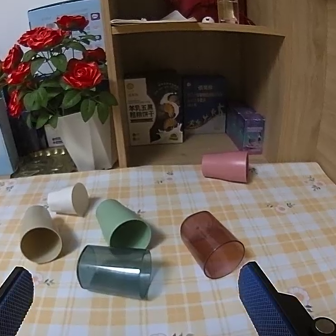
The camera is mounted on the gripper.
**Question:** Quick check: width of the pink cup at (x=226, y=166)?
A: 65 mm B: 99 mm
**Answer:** A

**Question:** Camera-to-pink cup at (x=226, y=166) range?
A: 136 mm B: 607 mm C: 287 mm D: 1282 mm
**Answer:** B

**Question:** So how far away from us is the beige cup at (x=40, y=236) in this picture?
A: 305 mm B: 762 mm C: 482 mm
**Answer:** C

